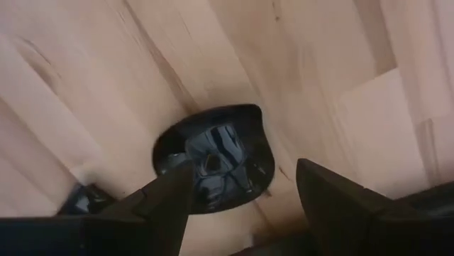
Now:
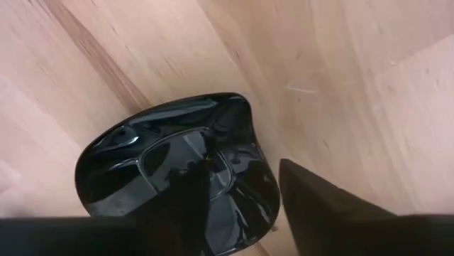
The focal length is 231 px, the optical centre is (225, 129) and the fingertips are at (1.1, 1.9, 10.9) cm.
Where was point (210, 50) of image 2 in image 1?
[237, 77]
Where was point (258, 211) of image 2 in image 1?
[260, 173]
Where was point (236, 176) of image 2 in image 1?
[248, 153]
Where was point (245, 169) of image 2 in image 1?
[254, 150]
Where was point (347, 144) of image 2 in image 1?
[318, 140]
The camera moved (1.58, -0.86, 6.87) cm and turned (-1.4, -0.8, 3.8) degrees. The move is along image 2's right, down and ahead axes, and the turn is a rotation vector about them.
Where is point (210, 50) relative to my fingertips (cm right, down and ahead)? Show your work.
In image 1: (237, 77)
Lens distortion: small
Corrected for the turn = (237, 77) rotated by (1.4, 0.8, -3.8) degrees = (237, 70)
Parallax in x = 237 - 210 = 27 px
Pixels from centre = 237 - 225 = 12 px
Depth = (focal length * move right - pixels from centre * move ahead) / parallax = (231 * 1.58 - 12 * 6.87) / 27 = (364.98 - 82.44) / 27 = 282.54 / 27 = 10.5 cm
Right of the camera = (x - centre x) * depth / focal length = (210 - 225) * 10.5 / 231 = -0.7 cm
Down from the camera = (y - centre y) * depth / focal length = (50 - 129) * 10.5 / 231 = -3.6 cm
Offset = (right, down, depth) - fingertips = (-0.7, -3.6, 10.5) - (1.1, 1.9, 10.9) = (-1.8, -5.5, -0.4) cm
Would closing now pinch that exact spot? no
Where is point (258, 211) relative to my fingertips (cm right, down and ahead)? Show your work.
In image 1: (260, 173)
Lens distortion: small
Corrected for the turn = (260, 173) rotated by (1.4, 0.8, -3.8) degrees = (266, 165)
Parallax in y = 165 - 211 = -46 px
Pixels from centre = 165 - 129 = 36 px
Depth = (focal length * move down - pixels from centre * move ahead) / parallax = (231 * (-0.86) - 36 * 6.87) / (-46) = (-198.66 - 247.32) / (-46) = -445.98 / (-46) = 9.7 cm
Right of the camera = (x - centre x) * depth / focal length = (258 - 225) * 9.7 / 231 = 1.4 cm
Down from the camera = (y - centre y) * depth / focal length = (211 - 129) * 9.7 / 231 = 3.4 cm
Offset = (right, down, depth) - fingertips = (1.4, 3.4, 9.7) - (1.1, 1.9, 10.9) = (0.3, 1.5, -1.2) cm
Would closing now pinch that exact spot? maybe
